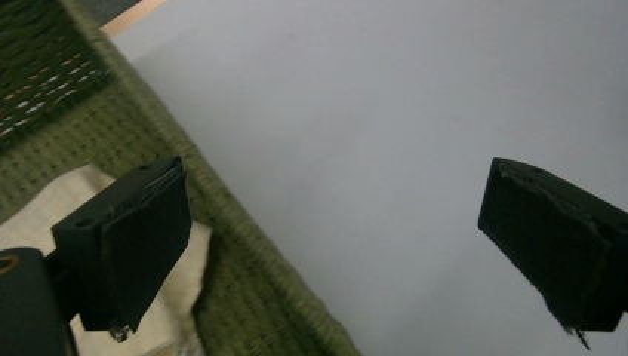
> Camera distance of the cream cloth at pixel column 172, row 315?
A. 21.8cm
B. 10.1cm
A. 21.8cm
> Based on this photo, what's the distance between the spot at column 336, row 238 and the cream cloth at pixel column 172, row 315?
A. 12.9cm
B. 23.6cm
A. 12.9cm
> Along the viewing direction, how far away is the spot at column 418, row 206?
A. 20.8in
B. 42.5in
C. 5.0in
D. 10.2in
D. 10.2in
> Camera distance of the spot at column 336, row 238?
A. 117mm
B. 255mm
B. 255mm
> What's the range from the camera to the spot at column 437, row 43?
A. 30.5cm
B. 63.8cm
A. 30.5cm
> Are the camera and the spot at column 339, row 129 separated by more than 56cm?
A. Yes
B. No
B. No
